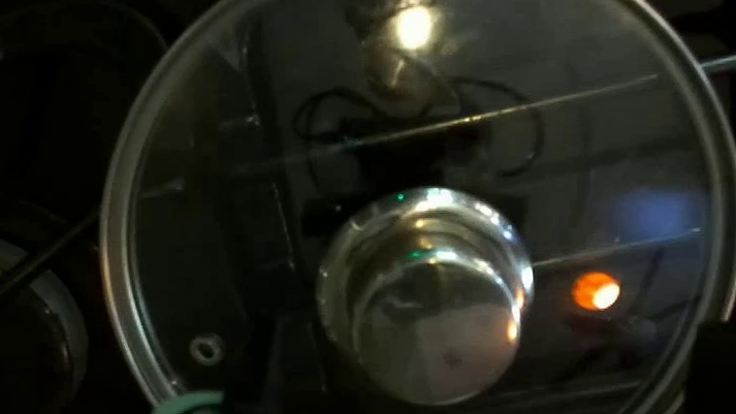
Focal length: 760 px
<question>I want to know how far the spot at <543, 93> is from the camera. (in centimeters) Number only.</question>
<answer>22.9</answer>
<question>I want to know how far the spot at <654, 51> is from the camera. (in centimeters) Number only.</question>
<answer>21.7</answer>
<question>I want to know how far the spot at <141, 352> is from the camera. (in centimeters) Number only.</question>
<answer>23.2</answer>
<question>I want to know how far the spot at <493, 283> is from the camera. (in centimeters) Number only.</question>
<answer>18.7</answer>
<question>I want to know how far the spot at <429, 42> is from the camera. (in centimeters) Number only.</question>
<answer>22.4</answer>
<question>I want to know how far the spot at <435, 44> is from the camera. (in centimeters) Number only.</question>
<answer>22.4</answer>
